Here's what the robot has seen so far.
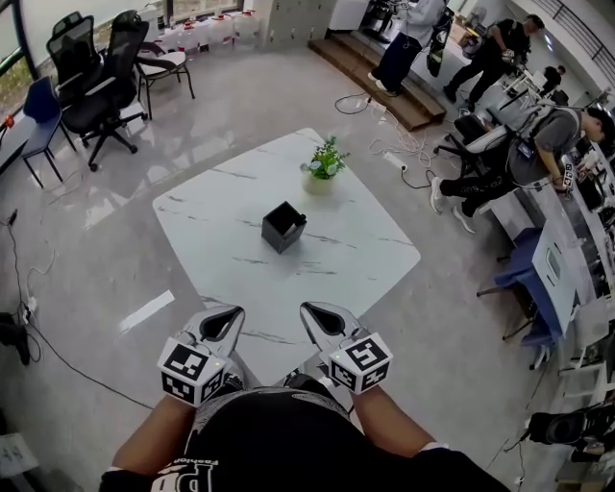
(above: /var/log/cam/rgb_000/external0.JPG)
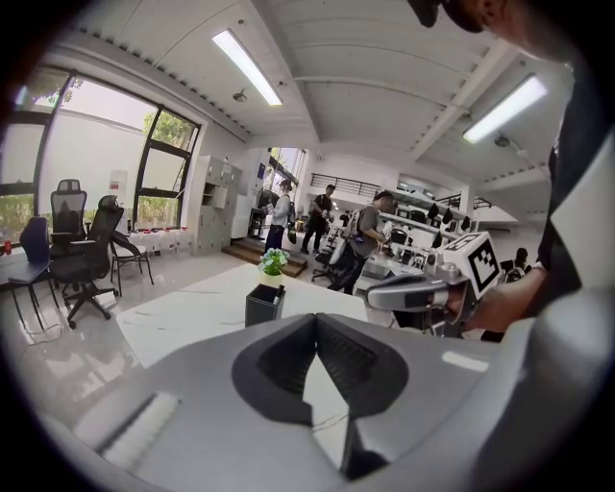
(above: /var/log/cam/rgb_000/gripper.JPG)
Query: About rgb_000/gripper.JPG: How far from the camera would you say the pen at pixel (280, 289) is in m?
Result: 0.42m
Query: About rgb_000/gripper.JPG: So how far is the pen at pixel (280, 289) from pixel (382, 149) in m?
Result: 3.24m
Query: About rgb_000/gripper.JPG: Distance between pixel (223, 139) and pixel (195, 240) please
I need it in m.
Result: 2.30m
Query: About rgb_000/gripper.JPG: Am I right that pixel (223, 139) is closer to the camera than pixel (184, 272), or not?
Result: no
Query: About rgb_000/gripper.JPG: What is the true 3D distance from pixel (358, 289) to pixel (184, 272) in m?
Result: 2.96m
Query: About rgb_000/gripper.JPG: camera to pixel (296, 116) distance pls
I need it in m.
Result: 2.17m
